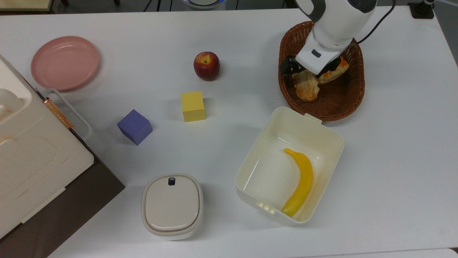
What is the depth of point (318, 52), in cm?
70.1
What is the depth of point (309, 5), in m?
0.647
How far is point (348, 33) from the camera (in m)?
0.636
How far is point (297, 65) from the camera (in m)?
0.850
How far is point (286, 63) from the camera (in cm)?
82.7
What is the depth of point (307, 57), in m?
0.703
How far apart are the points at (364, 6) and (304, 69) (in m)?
0.264
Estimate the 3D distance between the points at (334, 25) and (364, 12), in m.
0.059
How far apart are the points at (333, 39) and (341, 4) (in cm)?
8.9
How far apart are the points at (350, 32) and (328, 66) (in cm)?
23.9
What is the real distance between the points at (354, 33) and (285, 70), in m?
0.221
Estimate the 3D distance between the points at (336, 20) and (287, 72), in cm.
25.8
